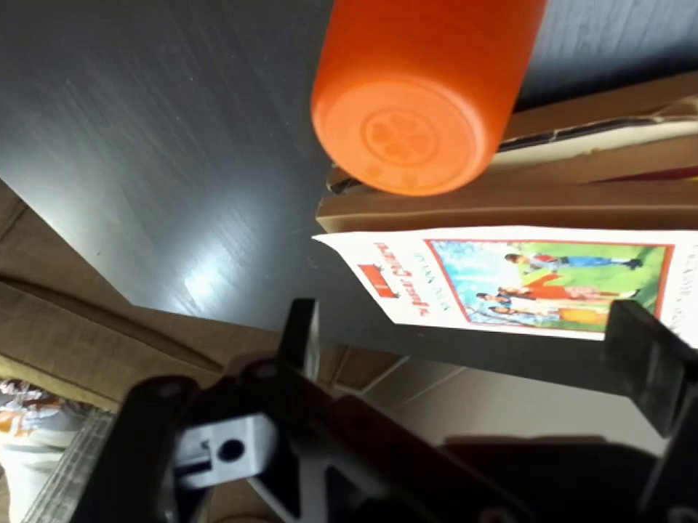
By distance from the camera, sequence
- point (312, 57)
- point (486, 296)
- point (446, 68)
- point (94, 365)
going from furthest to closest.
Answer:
1. point (94, 365)
2. point (486, 296)
3. point (312, 57)
4. point (446, 68)

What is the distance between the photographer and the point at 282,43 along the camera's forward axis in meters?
0.246

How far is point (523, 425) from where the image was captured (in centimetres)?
98.3

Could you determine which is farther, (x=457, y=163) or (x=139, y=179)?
(x=139, y=179)

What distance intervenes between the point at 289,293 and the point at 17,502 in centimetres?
124.9

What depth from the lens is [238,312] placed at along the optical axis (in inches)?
21.40

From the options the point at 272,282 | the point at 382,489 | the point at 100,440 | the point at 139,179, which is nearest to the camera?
the point at 382,489

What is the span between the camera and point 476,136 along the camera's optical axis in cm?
14.2

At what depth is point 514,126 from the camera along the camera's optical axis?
0.239m

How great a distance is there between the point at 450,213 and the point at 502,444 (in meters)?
0.157

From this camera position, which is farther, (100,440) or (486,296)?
(100,440)

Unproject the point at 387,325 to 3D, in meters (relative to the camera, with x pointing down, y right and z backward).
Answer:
(0.058, 0.034, -0.480)

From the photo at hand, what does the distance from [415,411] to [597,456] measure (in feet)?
4.901

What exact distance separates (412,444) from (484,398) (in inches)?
45.18

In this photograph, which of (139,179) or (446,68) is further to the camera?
(139,179)

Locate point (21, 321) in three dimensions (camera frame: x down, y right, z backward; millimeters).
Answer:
(121, -660, -1089)

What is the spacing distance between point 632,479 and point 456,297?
0.230 metres

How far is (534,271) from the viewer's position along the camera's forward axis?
264mm

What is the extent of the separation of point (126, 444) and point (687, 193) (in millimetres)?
211

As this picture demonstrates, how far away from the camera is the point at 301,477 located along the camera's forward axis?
0.098 m

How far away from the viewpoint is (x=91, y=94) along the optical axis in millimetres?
312

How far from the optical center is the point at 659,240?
21.0 centimetres

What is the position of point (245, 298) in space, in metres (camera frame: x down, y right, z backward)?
(0.036, -0.098, -0.508)
